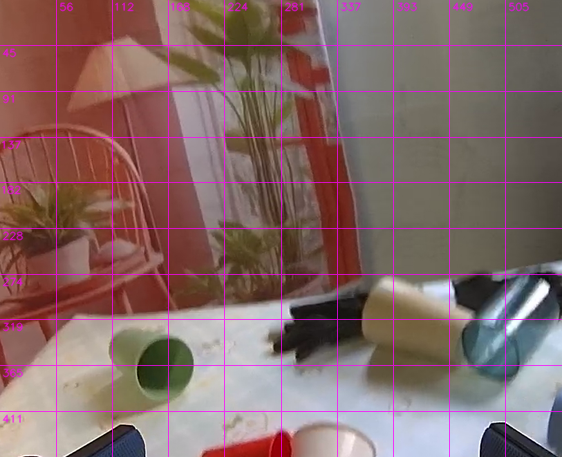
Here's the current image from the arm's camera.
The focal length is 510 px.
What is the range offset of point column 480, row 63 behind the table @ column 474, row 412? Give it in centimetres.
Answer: 98.4
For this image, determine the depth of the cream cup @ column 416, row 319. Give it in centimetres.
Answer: 48.5
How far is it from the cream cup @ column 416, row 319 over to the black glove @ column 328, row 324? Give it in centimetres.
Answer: 12.6
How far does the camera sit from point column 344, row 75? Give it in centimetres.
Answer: 144.5
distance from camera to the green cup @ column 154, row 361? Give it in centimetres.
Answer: 54.3
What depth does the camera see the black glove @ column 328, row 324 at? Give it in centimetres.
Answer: 58.1
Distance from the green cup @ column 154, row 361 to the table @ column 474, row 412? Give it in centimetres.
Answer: 33.8
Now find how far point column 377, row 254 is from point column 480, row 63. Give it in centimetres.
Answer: 67.8
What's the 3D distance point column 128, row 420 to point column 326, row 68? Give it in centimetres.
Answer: 95.0
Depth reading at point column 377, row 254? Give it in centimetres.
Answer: 160.8
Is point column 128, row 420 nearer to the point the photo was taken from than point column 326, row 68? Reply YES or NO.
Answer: YES
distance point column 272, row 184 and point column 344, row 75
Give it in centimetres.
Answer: 46.4
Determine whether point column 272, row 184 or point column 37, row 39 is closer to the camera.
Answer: point column 37, row 39
